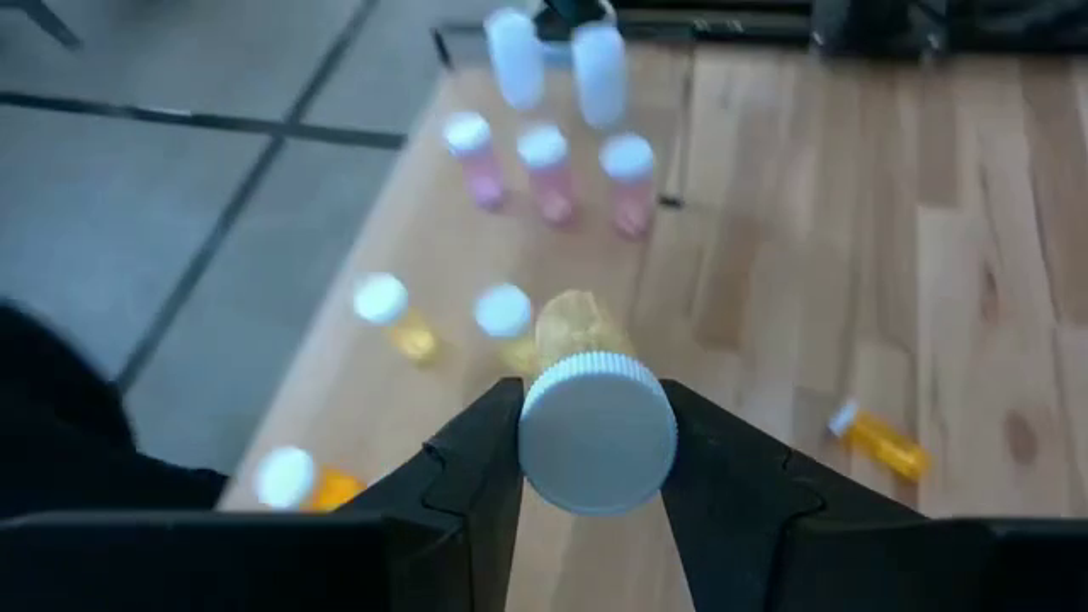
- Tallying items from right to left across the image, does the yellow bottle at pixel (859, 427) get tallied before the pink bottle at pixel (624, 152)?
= yes
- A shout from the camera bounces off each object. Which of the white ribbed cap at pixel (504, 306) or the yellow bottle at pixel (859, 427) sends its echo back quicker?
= the white ribbed cap
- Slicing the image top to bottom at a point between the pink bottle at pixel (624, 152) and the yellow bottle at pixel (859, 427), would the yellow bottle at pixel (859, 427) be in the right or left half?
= right
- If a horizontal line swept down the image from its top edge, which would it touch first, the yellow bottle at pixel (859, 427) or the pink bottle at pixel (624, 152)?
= the pink bottle
